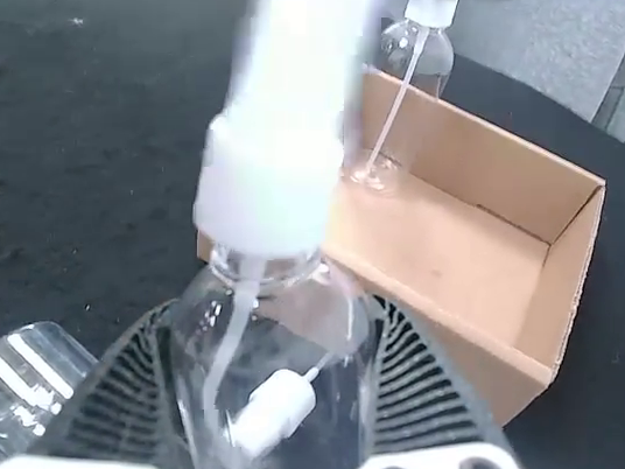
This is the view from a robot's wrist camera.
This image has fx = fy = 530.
distance camera to the surface at x=304, y=89: 8.3 cm
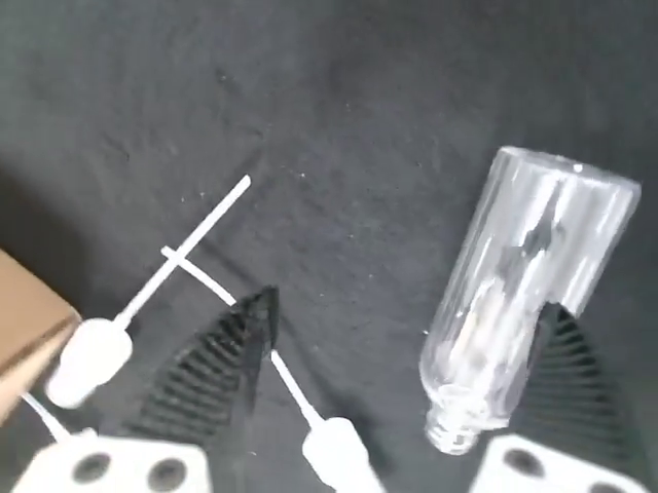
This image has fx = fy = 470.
distance camera to the surface at x=168, y=187: 18.5 cm
